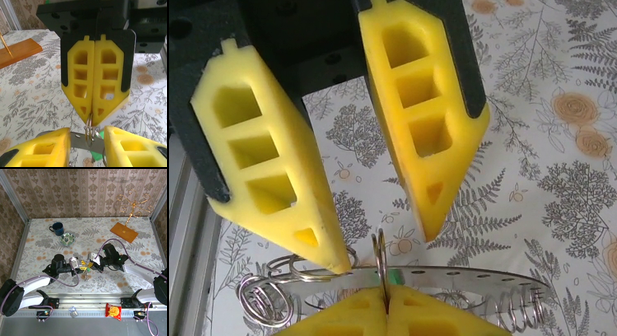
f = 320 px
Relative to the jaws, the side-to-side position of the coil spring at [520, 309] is 9.2 centimeters right.
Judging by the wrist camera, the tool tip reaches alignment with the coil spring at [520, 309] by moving down.
